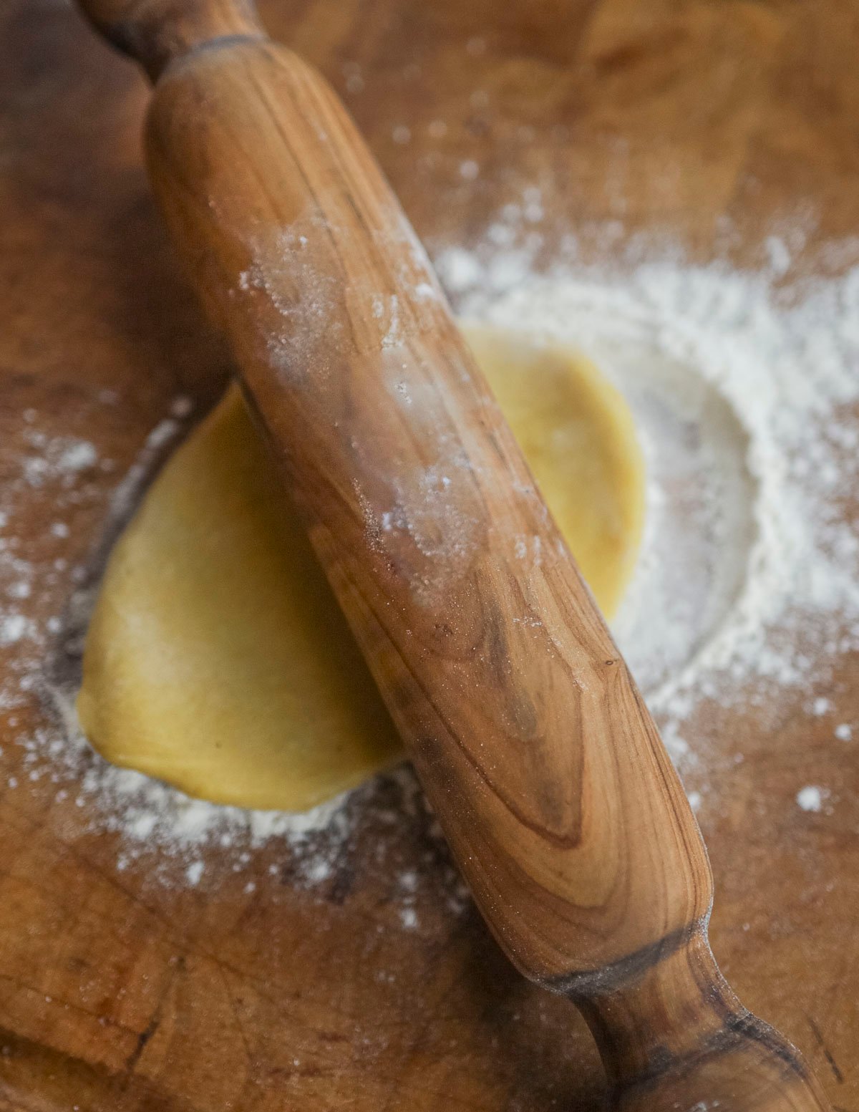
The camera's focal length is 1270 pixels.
<question>What length does the yellow dough disc have?</question>
<answer>16.5 cm</answer>
<question>what depth is the yellow dough disc at</question>
<answer>33.1 cm</answer>
